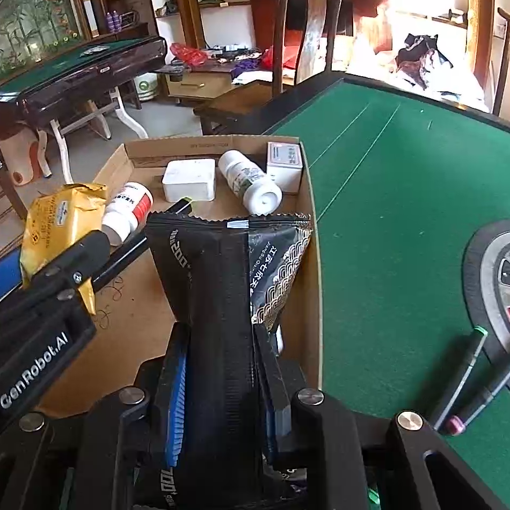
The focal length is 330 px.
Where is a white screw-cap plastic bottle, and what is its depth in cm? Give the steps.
Location: (252, 183)
Opposite edges: (234, 193), (263, 171)
Size in the image = √((263 − 234)² + (193 − 171)²) = 36 px
Actual size ≈ 3.3 cm
Distance = focal length × actual size ÷ size in the image = 330 × 3.3 ÷ 36 = 30.2 cm
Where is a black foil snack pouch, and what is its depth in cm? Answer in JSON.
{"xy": [222, 296], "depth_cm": 11.0}
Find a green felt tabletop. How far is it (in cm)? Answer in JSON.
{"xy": [410, 177], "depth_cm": 33.1}
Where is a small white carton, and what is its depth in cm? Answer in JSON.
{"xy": [285, 160], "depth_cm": 30.6}
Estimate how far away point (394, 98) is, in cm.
50.4
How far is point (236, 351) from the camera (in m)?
0.097
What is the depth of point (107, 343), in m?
0.228
